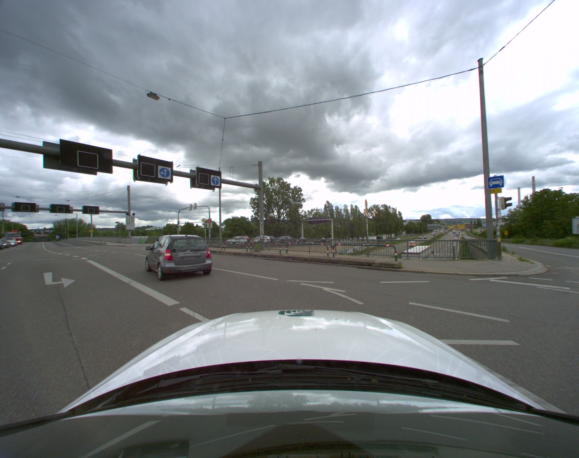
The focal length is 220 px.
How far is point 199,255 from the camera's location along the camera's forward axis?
7470 mm

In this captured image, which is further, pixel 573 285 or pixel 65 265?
pixel 65 265

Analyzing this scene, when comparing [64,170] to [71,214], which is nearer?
[64,170]

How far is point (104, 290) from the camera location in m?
6.39

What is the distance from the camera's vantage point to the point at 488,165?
13.0 meters

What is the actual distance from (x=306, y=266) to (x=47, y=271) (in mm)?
12460

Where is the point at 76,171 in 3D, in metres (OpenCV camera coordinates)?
(-10.73, -2.72, 10.68)

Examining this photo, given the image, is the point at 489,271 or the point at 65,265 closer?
the point at 489,271

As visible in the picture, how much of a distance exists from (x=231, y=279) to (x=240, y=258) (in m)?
7.24

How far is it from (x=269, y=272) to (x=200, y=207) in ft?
93.2

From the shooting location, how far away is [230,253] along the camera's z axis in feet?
54.3

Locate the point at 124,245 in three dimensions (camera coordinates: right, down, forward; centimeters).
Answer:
(-2813, 293, 3604)

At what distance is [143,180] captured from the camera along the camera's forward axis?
12.8m

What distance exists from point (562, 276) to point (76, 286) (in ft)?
52.1

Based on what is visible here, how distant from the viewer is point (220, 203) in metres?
32.8

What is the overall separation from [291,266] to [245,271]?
241cm

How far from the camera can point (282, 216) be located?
6285 centimetres

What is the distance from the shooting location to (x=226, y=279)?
299 inches

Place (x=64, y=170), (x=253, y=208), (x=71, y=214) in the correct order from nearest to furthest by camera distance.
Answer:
(x=64, y=170)
(x=71, y=214)
(x=253, y=208)

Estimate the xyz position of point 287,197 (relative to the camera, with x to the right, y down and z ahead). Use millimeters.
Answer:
(-1811, -8840, 64694)

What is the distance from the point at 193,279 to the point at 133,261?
957 centimetres

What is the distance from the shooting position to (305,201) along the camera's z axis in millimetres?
68956

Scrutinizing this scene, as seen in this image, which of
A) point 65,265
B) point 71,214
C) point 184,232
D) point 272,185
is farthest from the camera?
point 272,185
